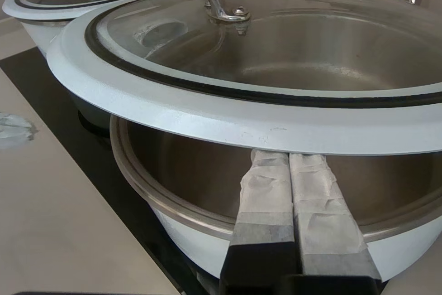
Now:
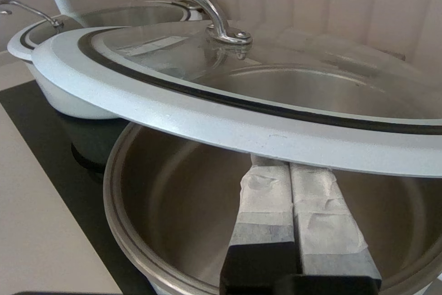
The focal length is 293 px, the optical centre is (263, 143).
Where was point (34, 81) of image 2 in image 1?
[36, 47]
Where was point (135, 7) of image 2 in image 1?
out of view
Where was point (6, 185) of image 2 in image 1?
[18, 147]
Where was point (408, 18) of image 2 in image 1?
out of view
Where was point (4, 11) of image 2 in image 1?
out of view
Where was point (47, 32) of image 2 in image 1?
out of view
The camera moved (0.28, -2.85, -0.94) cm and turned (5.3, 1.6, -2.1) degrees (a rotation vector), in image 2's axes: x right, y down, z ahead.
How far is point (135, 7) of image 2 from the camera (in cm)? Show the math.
In image 1: out of view, so can't triangulate
Estimated depth ≈ 64.1 cm
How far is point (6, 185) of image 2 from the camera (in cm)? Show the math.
In image 1: (18, 147)
Lens distortion: small
Corrected for the turn = (18, 147) rotated by (-5.3, -1.6, 2.1) degrees = (2, 165)
Parallax in y = 165 − 185 = -20 px
Pixels from centre = 165 − 143 = 22 px
Depth = (focal length × move down − pixels from centre × move ahead) / parallax = (293 × (-2.85) − 22 × (-0.94)) / (-20) = (-835.05 − (-20.68)) / (-20) = -814.37 / (-20) = 40.7 cm
